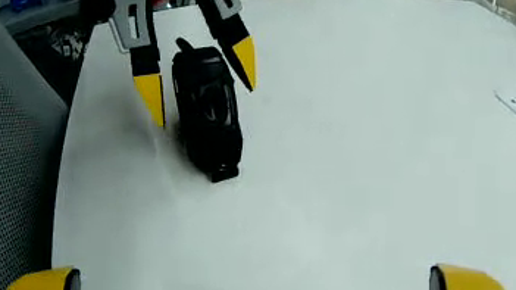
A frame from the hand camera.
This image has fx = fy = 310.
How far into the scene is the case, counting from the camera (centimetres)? About 23.1 centimeters.
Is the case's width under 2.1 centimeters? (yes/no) no
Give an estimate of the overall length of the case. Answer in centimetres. Maybe 11.0 centimeters.
